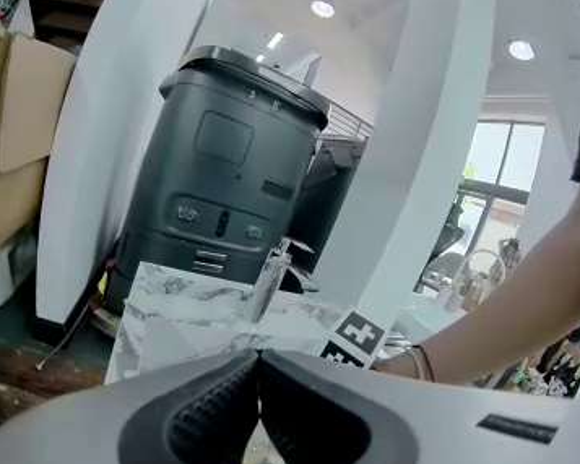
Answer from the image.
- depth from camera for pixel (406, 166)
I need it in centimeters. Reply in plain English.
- From the lens, pixel (406, 166) is about 61.5 cm away.
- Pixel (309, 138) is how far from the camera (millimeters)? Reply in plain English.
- The z-distance from the camera to pixel (309, 138) is 816 mm.
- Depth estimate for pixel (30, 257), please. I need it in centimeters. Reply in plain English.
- Pixel (30, 257) lies at roughly 72.8 cm from the camera.
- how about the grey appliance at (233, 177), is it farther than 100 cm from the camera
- No.
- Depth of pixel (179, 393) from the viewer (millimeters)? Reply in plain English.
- Pixel (179, 393) sits 65 mm from the camera.
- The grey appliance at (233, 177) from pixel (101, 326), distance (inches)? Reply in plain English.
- The grey appliance at (233, 177) and pixel (101, 326) sit about 26.9 in from each other.
